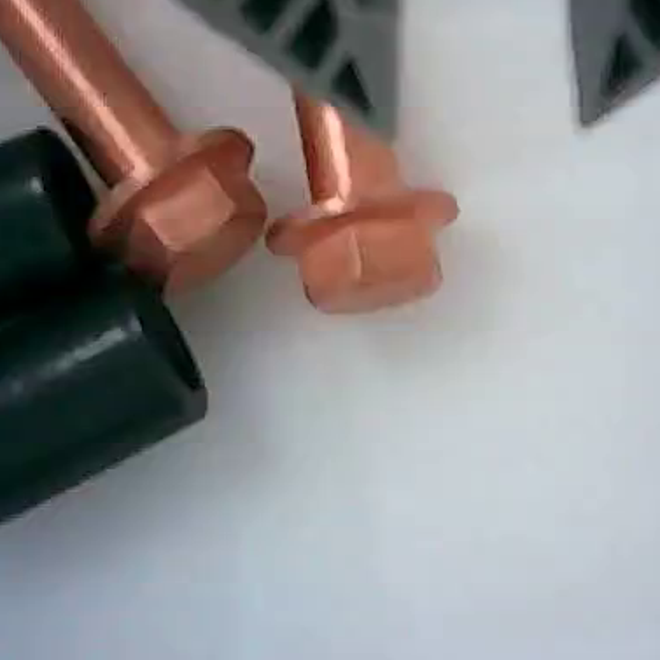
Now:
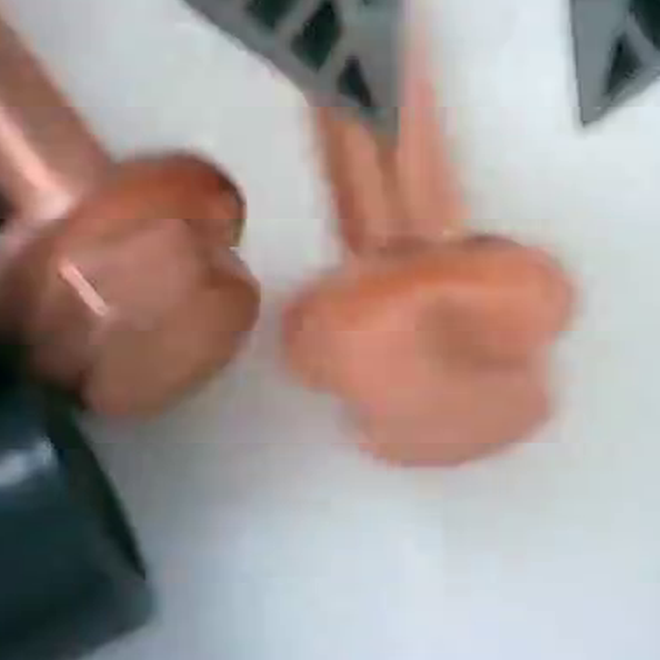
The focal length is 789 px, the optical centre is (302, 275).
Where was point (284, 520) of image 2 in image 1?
[318, 576]
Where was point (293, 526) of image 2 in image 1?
[325, 581]
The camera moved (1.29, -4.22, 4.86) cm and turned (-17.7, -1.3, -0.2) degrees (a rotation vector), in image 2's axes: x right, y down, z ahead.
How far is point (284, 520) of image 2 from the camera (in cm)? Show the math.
In image 1: (318, 576)
Lens distortion: small
With the camera's turn undone = (318, 576) rotated by (17.7, 1.3, 0.2) degrees = (334, 319)
Parallax in y = 319 - 520 = -201 px
Pixels from centre = 319 - 275 = 44 px
Depth = (focal length * move down - pixels from centre * move ahead) / parallax = (789 * (-4.22) - 44 * 4.86) / (-201) = (-3329.58 - 213.84) / (-201) = -3543.42 / (-201) = 17.6 cm
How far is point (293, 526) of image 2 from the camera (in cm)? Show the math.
In image 1: (325, 581)
Lens distortion: small
With the camera's turn undone = (325, 581) rotated by (17.7, 1.3, 0.2) degrees = (340, 323)
Parallax in y = 323 - 526 = -203 px
Pixels from centre = 323 - 275 = 48 px
Depth = (focal length * move down - pixels from centre * move ahead) / parallax = (789 * (-4.22) - 48 * 4.86) / (-203) = (-3329.58 - 233.28) / (-203) = -3562.86 / (-203) = 17.6 cm
